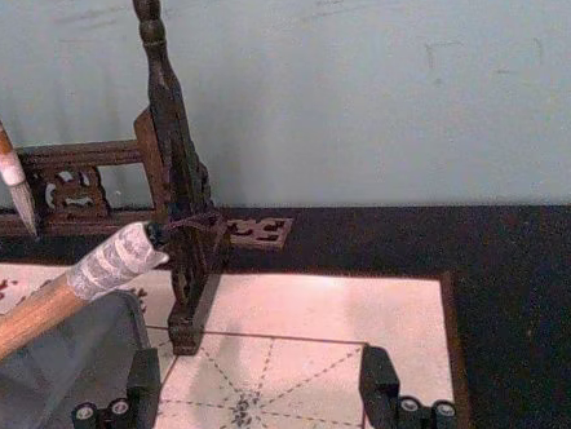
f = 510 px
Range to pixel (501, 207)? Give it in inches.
14.5 inches
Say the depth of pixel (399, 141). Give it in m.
0.366 metres
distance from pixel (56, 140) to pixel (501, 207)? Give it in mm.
353 millimetres
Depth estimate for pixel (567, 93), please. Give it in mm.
332 millimetres
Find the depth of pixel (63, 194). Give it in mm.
294 millimetres
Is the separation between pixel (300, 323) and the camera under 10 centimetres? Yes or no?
no
